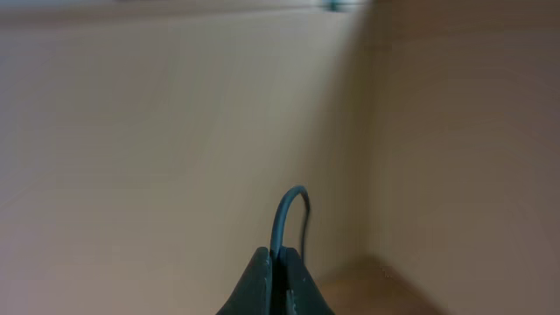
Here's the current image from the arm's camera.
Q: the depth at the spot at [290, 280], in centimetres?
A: approximately 6.9cm
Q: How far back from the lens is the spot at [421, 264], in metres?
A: approximately 0.760m
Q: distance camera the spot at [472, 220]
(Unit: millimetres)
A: approximately 596mm
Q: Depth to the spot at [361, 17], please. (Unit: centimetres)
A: approximately 65.4cm
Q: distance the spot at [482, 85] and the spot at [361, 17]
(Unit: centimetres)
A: approximately 29.6cm
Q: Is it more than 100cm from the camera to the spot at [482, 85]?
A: no
